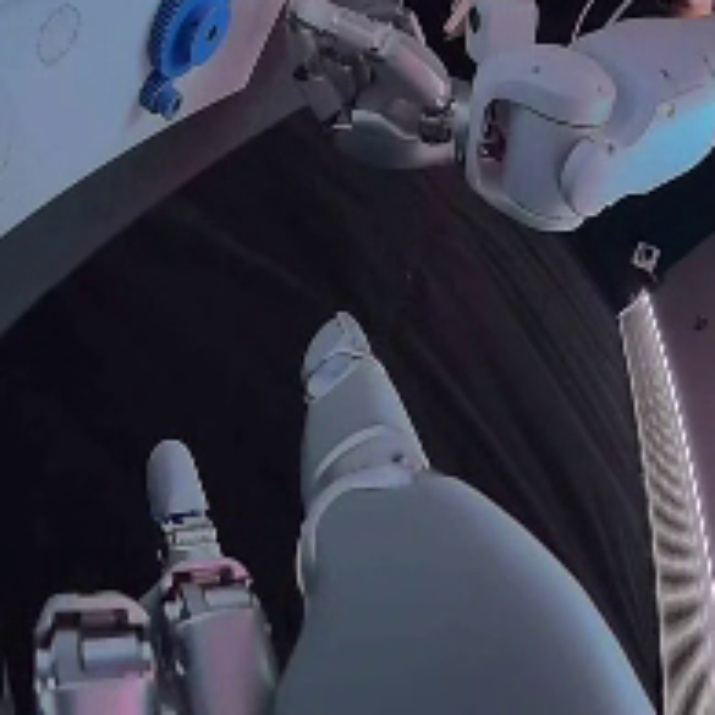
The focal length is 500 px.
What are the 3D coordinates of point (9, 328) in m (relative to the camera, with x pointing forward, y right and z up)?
(0.296, -0.237, 0.031)

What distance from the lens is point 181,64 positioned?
278 millimetres

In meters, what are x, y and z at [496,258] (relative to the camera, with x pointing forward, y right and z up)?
(1.720, 0.478, 0.288)

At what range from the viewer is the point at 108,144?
280 millimetres

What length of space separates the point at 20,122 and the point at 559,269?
2.241m

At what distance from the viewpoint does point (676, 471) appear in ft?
5.665

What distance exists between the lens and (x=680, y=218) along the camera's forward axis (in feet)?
7.870

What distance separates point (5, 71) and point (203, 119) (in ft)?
0.874

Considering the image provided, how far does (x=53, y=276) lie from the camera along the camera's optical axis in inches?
12.74

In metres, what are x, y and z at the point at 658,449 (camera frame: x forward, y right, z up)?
(1.869, 1.259, -0.231)

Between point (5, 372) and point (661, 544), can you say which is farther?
point (661, 544)

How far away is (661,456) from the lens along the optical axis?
5.998 feet

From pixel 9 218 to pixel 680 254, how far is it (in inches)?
117.94

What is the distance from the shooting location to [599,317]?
2.314 metres

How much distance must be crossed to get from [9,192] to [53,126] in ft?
0.112

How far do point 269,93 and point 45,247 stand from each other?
309 millimetres

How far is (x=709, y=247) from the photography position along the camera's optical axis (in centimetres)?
230.6

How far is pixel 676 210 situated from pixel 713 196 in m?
0.216

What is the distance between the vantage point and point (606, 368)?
6.696ft
